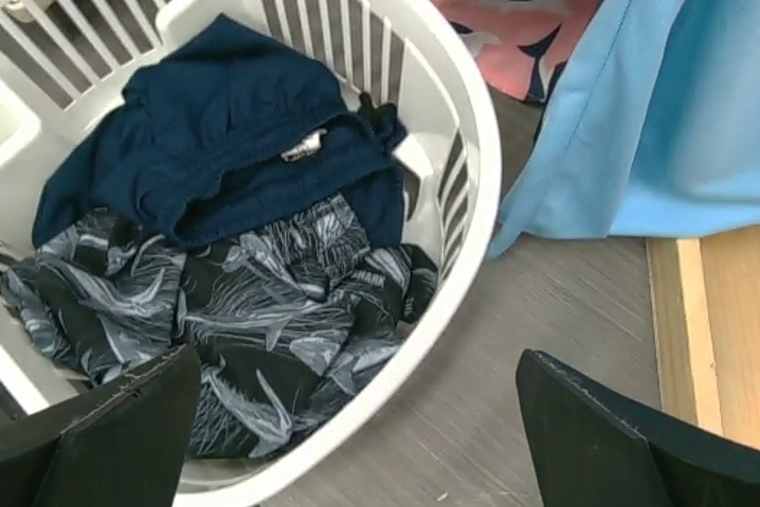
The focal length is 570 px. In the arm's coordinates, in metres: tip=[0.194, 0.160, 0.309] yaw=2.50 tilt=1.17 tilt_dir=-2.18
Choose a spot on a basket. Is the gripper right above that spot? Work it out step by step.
Basket: pixel (10, 77)
Spot straight below the gripper: (380, 405)
Gap right in the image ≈ -0.290 m
Gap up in the image ≈ 0.255 m
Image right, in the arm's axes = (cos(yaw), sin(yaw)) = (cos(2.50), sin(2.50)) = (-0.801, 0.598)
Image up, in the arm's axes = (-sin(yaw), cos(yaw)) = (-0.598, -0.801)
Move = gap right * image right + gap up * image up = -0.290 * (-0.801, 0.598) + 0.255 * (-0.598, -0.801) = (0.080, -0.378) m
Target = tip + move = (0.194, 0.160) + (0.080, -0.378) = (0.274, -0.218) m
Length of the move = sqrt(0.080^2 + (-0.378)^2) = 0.386 m
Lined up (within 0.02 m)? 0.386 >= 0.02, so no
